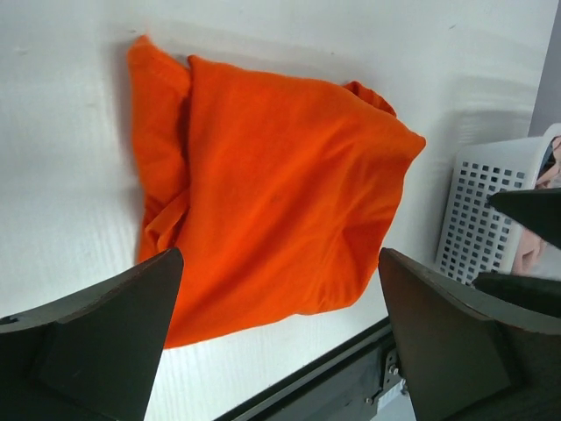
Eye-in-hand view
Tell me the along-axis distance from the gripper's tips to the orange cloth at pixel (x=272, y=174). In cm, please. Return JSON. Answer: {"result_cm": 9.3}
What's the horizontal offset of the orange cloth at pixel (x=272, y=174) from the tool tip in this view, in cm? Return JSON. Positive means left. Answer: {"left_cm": 0.6}
